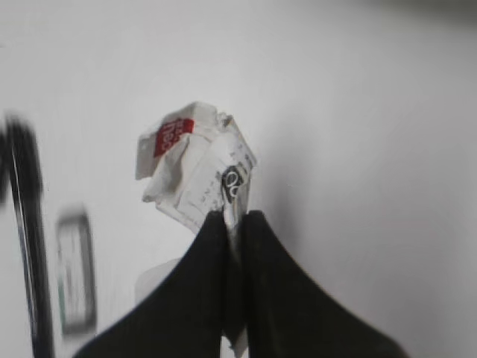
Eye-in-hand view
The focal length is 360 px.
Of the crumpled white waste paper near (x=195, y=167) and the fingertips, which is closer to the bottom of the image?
the fingertips
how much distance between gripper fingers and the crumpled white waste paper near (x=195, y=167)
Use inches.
1.3 inches
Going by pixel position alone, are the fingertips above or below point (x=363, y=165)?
below
